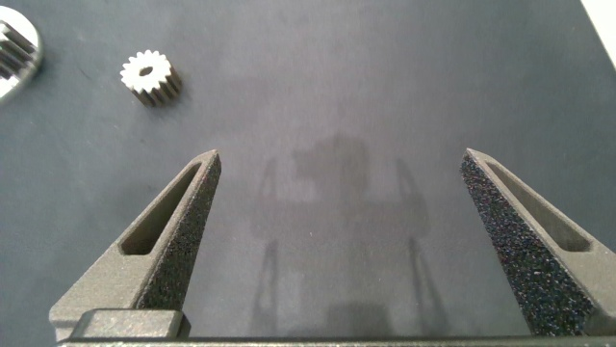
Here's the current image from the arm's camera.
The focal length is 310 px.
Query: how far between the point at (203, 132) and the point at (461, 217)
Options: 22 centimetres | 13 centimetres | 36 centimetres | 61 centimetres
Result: 22 centimetres
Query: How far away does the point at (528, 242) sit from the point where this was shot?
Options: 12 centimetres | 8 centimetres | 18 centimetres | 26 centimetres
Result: 8 centimetres
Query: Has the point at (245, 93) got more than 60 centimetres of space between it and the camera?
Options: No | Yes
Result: No
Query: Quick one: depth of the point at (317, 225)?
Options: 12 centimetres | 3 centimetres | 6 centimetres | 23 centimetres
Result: 23 centimetres
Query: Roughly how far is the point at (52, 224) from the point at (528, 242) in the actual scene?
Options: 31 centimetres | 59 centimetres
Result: 31 centimetres
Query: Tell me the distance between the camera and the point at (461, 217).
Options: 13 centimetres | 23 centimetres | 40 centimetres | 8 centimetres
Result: 23 centimetres
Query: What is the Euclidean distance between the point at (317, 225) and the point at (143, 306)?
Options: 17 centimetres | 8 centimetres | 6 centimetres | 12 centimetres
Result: 17 centimetres
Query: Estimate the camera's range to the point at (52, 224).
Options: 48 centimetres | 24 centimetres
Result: 24 centimetres
